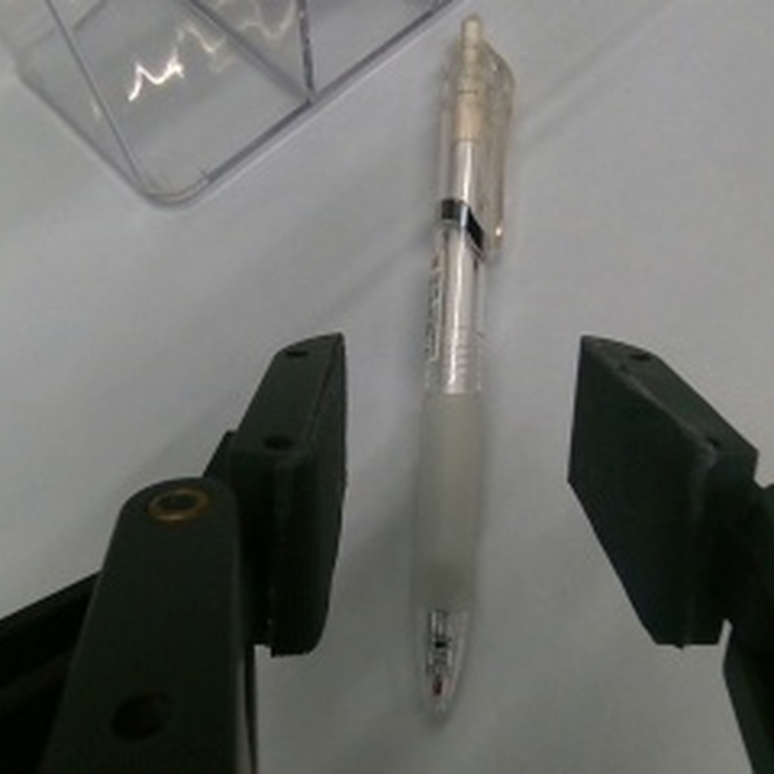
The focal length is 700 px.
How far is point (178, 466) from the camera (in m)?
0.135
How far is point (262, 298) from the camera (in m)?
0.147
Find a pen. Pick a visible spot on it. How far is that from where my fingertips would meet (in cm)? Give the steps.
Where the fingertips would meet: pixel (478, 399), depth ≈ 11.2 cm
Pen: pixel (478, 85), depth ≈ 16.1 cm
Ahead = object depth − fingertip depth = 16.1 − 11.2 = 4.9 cm
Right of the fingertips ≈ 0.5 cm
Down from the fingertips ≈ -7.2 cm
Distance = √(ahead² + right² + down²) = √(4.9² + 0.5² + (-7.2)²) = 8.7 cm
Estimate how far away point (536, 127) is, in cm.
16.5
